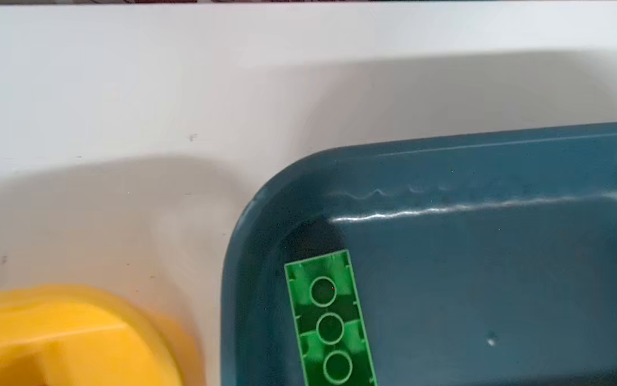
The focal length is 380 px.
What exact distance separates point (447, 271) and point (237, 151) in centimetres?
13.1

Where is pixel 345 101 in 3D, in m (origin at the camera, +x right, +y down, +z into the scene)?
(0.023, -0.050, 0.226)

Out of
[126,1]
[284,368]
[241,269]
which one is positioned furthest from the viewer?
[126,1]

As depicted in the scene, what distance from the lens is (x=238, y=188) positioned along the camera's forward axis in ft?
0.711

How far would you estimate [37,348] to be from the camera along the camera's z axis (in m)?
0.199

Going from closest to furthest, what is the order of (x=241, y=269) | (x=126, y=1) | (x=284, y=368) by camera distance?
(x=241, y=269) < (x=284, y=368) < (x=126, y=1)

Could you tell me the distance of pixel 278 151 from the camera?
221 millimetres

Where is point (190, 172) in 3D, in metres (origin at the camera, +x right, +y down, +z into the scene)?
(-0.065, -0.011, 0.220)

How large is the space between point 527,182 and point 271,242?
13.3 cm

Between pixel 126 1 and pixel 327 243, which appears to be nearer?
pixel 327 243

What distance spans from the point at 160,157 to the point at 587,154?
0.710ft

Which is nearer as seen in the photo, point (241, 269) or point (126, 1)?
point (241, 269)

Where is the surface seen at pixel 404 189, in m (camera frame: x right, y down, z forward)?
(0.047, -0.002, 0.183)

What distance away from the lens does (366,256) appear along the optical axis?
20.2cm

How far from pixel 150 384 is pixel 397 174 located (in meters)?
0.153

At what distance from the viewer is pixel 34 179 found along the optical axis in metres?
0.224

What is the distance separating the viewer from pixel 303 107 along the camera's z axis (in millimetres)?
226

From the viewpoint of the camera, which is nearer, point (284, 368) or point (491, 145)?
point (491, 145)

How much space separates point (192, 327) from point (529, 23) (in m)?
0.260

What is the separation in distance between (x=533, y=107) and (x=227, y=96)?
0.598ft

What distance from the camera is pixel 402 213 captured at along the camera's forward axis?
0.204m

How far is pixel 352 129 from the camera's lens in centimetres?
22.2

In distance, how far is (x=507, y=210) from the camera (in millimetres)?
204
